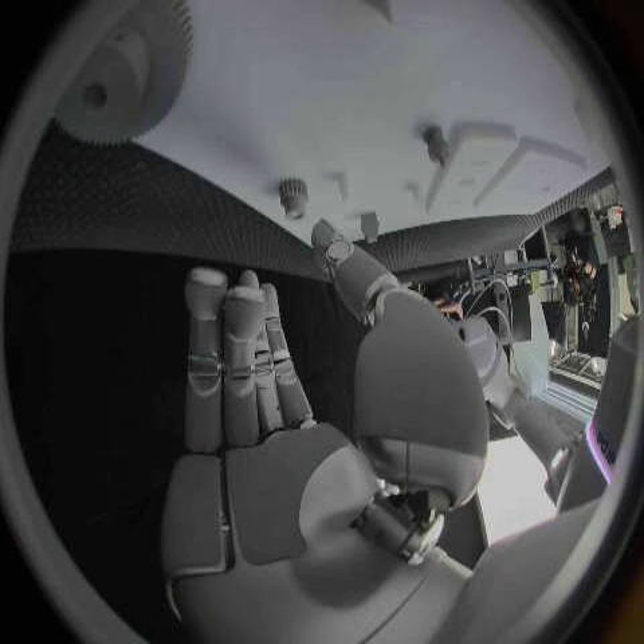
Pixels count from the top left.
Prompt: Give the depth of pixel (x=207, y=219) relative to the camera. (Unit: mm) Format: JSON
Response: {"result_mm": 142}

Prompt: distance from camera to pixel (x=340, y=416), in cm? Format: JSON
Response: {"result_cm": 124.4}

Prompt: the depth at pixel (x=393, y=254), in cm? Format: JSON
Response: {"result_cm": 38.4}

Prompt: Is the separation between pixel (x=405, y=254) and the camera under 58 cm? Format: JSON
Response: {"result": true}

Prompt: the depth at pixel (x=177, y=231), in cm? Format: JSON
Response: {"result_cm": 13.9}

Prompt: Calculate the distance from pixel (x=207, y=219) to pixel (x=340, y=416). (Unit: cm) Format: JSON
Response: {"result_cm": 129.8}

